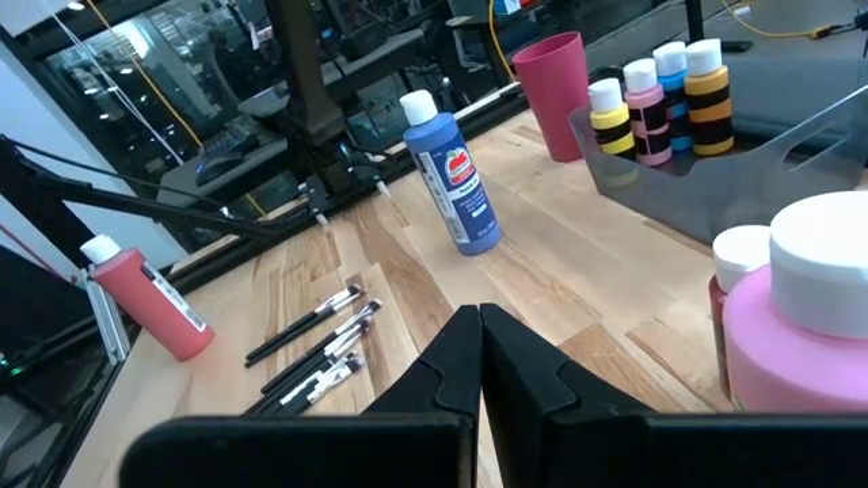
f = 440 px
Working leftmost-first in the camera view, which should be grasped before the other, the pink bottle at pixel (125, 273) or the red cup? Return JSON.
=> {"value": "the pink bottle"}
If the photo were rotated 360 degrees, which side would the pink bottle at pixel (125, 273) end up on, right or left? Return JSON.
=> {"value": "left"}
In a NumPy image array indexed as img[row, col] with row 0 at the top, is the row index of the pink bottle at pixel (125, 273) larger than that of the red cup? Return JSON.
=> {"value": "yes"}
